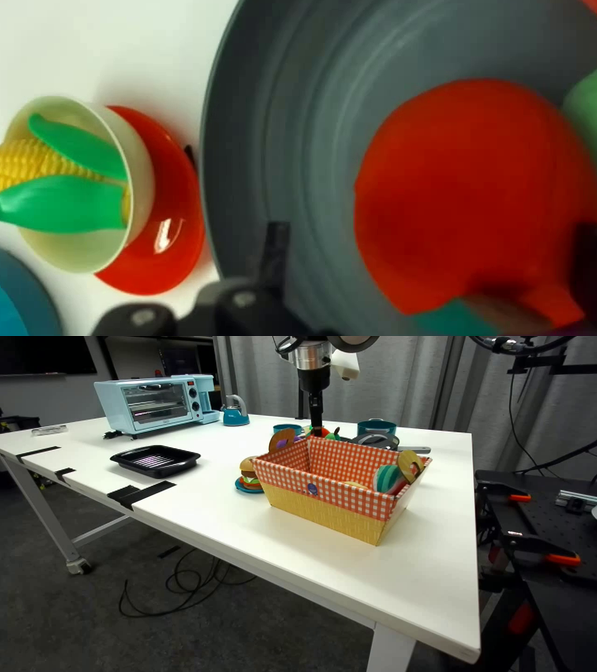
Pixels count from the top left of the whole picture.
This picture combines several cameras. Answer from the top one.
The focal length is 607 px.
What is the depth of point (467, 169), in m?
0.16
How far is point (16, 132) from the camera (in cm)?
27.6
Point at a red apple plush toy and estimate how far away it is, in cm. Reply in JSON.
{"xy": [474, 194], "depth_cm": 15.9}
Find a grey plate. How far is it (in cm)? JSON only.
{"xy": [288, 61], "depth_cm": 24.5}
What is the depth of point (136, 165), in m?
0.26
